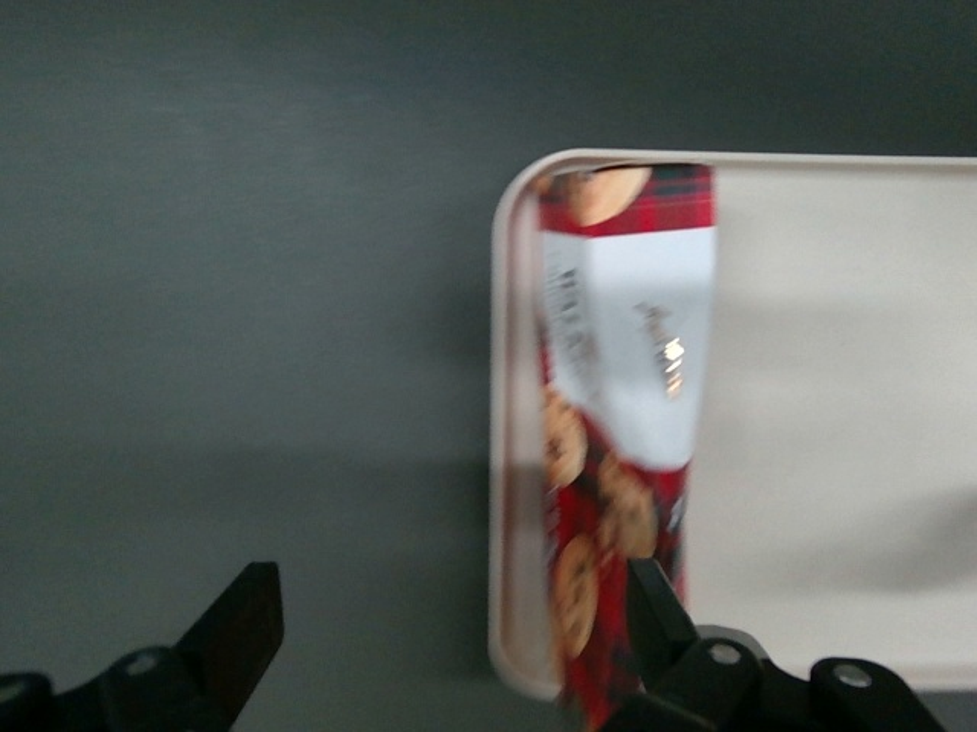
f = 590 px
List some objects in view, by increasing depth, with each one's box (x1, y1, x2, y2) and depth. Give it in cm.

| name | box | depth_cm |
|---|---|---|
| red cookie package | [536, 163, 716, 730] | 18.5 |
| white plastic tray | [490, 151, 977, 698] | 29.7 |

